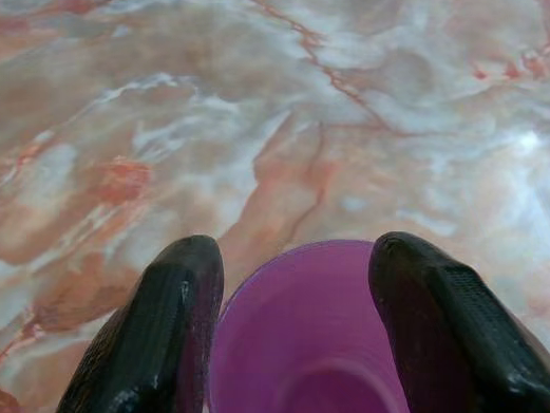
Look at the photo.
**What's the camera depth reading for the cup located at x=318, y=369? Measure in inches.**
6.8

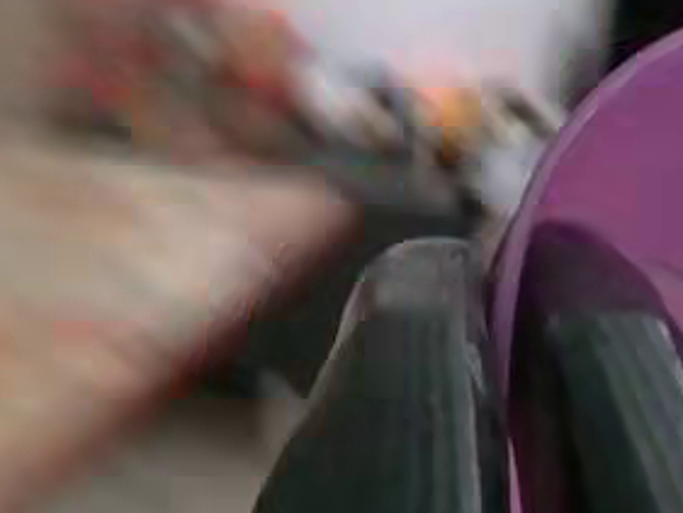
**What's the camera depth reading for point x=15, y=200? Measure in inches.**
37.8

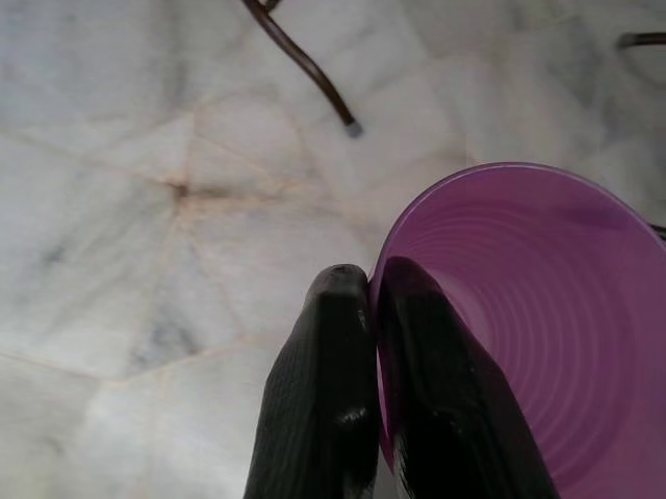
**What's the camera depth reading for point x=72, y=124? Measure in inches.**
29.7

